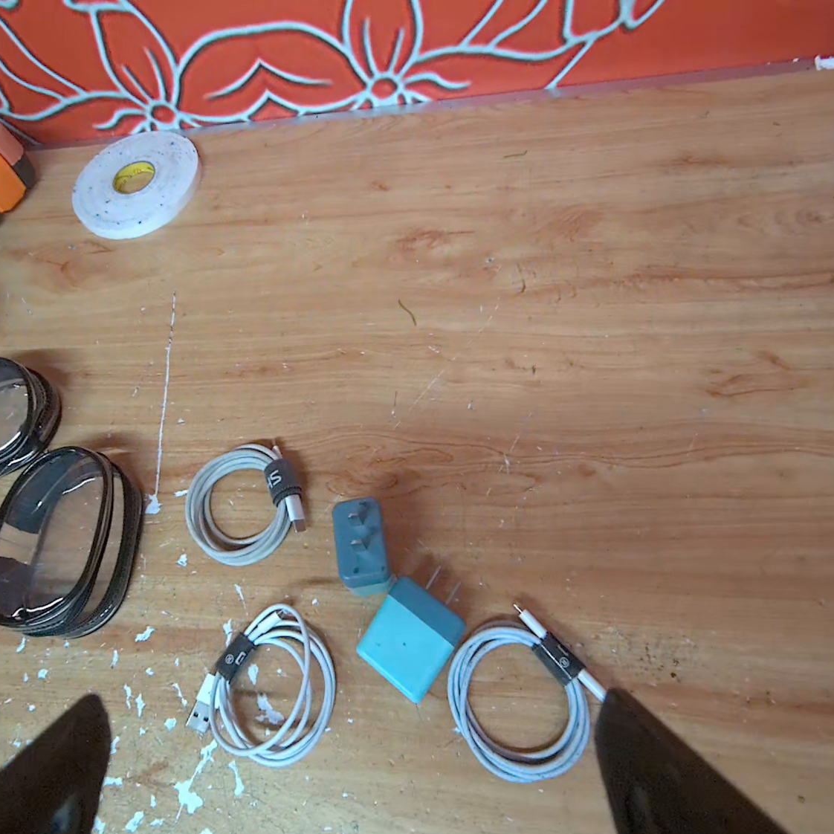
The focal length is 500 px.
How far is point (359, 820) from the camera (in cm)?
24.8
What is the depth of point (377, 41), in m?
0.464
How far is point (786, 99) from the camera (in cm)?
40.9
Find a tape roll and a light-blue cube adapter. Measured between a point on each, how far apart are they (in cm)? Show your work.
Tape roll: pixel (136, 183), depth ≈ 47.9 cm
Light-blue cube adapter: pixel (413, 636), depth ≈ 25.5 cm
Offset in the image plane ≈ 40.0 cm
Depth offset = 47.9 - 25.5 = 22.4 cm
Distance = sqrt(offset in the image plane^2 + depth offset^2) = sqrt(40.0^2 + 22.4^2) = 45.8 cm
